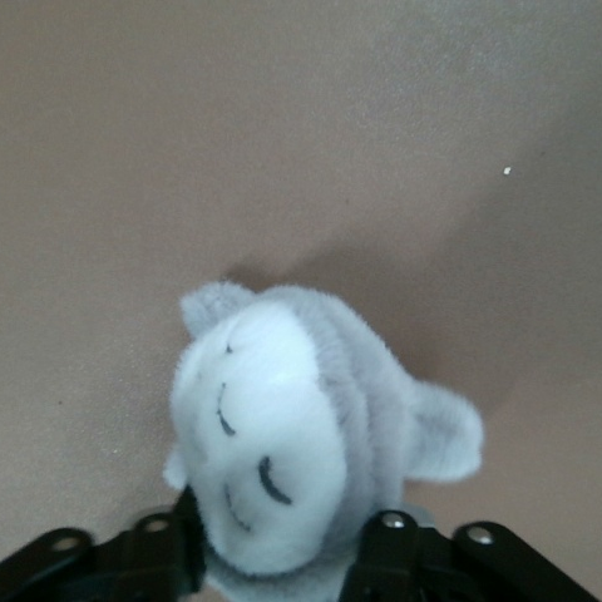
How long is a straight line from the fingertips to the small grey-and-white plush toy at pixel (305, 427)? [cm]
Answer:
5.3 centimeters.
